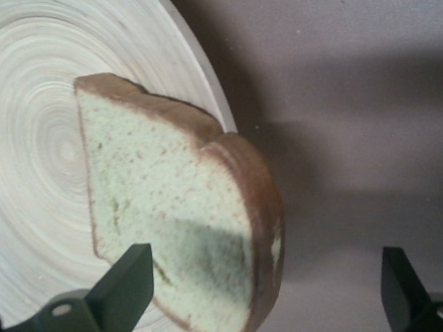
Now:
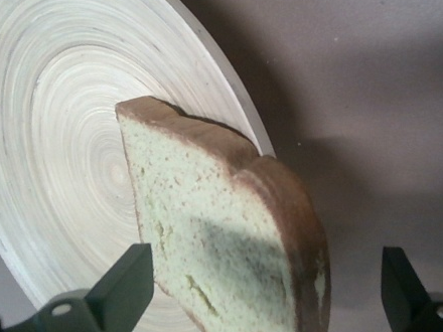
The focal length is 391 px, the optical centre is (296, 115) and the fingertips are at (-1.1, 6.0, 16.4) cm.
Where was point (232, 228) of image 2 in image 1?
[195, 198]
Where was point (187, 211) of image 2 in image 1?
[148, 185]
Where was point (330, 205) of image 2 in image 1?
[284, 185]
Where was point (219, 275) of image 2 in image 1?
[178, 245]
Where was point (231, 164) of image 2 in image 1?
[198, 137]
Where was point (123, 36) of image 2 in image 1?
[86, 11]
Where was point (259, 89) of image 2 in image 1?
[222, 72]
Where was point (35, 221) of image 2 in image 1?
out of view
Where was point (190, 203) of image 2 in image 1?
[152, 177]
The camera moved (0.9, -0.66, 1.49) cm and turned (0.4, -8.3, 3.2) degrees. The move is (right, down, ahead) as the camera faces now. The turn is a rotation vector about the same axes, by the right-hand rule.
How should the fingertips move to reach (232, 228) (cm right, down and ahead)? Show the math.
In image 1: (195, 198)
Lens distortion: small
Corrected for the turn = (195, 198) rotated by (-0.4, 8.3, -3.2) degrees = (258, 203)
Shift in x = 258 - 232 = 26 px
Pixels from centre = 258 - 296 = -38 px
Depth = (focal length * move right - pixels from centre * move ahead) / shift = (391 * 0.9 - (-38) * 1.49) / 26 = (351.9 - (-56.62)) / 26 = 408.52 / 26 = 15.7 cm
Right of the camera = (x - centre x) * depth / focal length = (232 - 296) * 15.7 / 391 = -2.6 cm
Down from the camera = (y - centre y) * depth / focal length = (228 - 115) * 15.7 / 391 = 4.5 cm
From the fingertips = (right, down, depth) - fingertips = (-2.6, 4.5, 15.7) - (-1.1, 6.0, 16.4) = (-1.5, -1.5, -0.7) cm
Between the fingers? maybe
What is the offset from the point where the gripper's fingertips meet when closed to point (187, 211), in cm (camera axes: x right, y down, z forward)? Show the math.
In image 1: (148, 185)
Lens distortion: small
Corrected for the turn = (148, 185) rotated by (-0.4, 8.3, -3.2) degrees = (214, 191)
Shift in x = 214 - 187 = 27 px
Pixels from centre = 214 - 296 = -82 px
Depth = (focal length * move right - pixels from centre * move ahead) / shift = (391 * 0.9 - (-82) * 1.49) / 27 = (351.9 - (-122.18)) / 27 = 474.08 / 27 = 17.6 cm
Right of the camera = (x - centre x) * depth / focal length = (187 - 296) * 17.6 / 391 = -4.9 cm
Down from the camera = (y - centre y) * depth / focal length = (211 - 115) * 17.6 / 391 = 4.3 cm
From the fingertips = (right, down, depth) - fingertips = (-4.9, 4.3, 17.6) - (-1.1, 6.0, 16.4) = (-3.8, -1.7, 1.2) cm
Between the fingers? maybe
